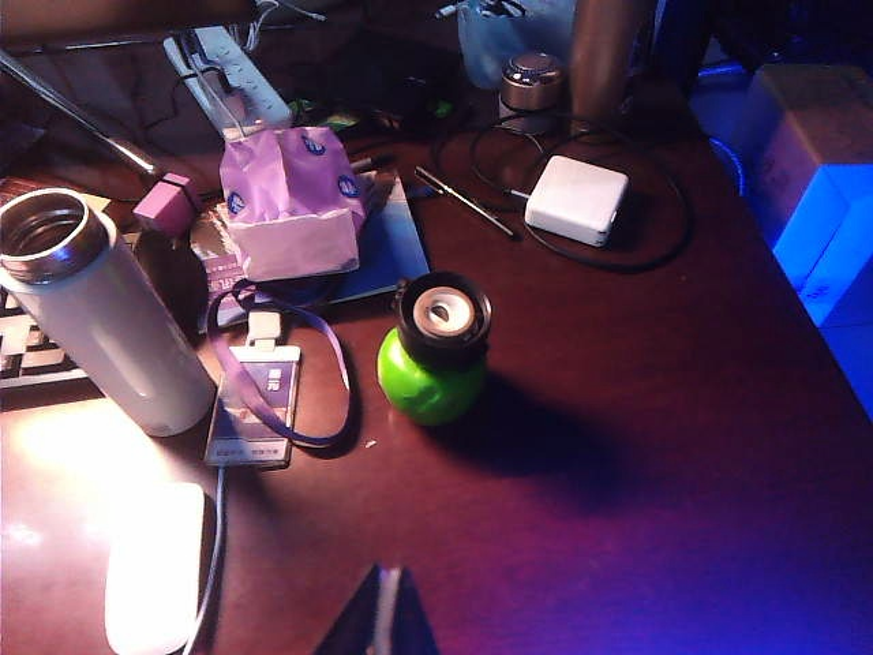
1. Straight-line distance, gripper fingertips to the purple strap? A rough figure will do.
436 millimeters
